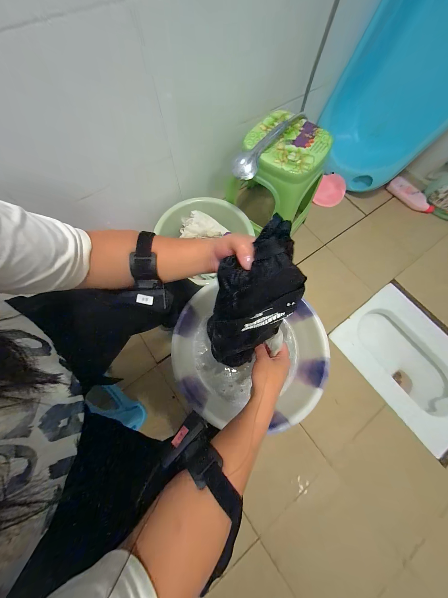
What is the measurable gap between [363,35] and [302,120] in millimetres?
364

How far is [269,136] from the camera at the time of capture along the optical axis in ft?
1.834

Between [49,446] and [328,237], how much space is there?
1.038 metres

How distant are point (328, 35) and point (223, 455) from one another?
1.130 meters

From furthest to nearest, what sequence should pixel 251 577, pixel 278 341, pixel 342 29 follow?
pixel 342 29 > pixel 251 577 > pixel 278 341

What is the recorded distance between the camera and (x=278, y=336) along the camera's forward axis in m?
0.296

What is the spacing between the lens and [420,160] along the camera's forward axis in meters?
0.896

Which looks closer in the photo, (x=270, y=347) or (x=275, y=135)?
(x=270, y=347)

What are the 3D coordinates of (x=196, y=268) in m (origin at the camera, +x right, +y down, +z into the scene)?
(-0.040, -0.044, 0.275)

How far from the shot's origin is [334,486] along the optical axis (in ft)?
1.882

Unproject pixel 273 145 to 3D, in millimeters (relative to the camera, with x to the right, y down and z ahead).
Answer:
(148, -461, 572)

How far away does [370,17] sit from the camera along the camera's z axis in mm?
585

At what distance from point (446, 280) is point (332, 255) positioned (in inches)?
19.24

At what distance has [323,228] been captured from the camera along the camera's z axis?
87.3cm

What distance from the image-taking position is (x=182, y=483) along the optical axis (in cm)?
21.2

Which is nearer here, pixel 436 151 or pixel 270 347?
pixel 270 347

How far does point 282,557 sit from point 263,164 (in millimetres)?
1082

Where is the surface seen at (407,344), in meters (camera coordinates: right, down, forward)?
(0.813, 0.199, 0.842)

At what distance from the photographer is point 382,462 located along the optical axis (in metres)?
0.592

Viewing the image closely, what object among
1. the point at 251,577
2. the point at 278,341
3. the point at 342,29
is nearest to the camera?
the point at 278,341

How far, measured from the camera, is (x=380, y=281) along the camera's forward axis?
80.8 centimetres

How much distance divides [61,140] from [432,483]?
1463mm

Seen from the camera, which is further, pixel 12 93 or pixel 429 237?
pixel 429 237
